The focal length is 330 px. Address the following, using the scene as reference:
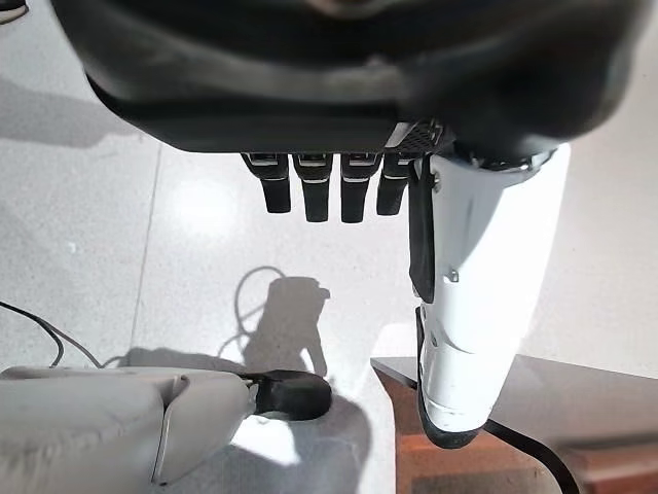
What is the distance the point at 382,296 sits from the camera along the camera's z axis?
0.57 m

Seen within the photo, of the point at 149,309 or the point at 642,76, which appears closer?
the point at 149,309

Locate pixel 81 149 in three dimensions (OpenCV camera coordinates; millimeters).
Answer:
(-451, -164, 582)

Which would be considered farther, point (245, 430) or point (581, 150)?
point (581, 150)

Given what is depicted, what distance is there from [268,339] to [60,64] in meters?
0.67

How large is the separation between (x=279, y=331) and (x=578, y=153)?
0.79 metres

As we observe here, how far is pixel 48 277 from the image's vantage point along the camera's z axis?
493mm

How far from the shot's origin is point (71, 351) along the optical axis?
462 millimetres

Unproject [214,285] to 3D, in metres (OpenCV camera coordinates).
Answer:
(-0.199, 0.068, 0.531)

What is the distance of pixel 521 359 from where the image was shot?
535 mm

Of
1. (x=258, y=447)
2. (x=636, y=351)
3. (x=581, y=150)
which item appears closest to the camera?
(x=258, y=447)

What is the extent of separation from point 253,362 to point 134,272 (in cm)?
23.3

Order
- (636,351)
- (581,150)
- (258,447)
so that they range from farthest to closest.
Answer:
(581,150)
(636,351)
(258,447)

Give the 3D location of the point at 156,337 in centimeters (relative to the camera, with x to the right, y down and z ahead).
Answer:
(-26.7, 13.7, 48.8)

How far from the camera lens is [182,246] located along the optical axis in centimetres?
54.6

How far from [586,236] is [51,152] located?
103.0 cm

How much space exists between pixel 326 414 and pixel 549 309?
44.7 cm

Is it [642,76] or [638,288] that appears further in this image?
[642,76]

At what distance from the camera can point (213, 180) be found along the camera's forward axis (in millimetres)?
602

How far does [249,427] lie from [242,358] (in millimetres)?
92

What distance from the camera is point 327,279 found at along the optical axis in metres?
0.57

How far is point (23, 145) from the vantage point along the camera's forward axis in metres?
0.57

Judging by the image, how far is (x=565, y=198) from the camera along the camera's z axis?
0.73 meters
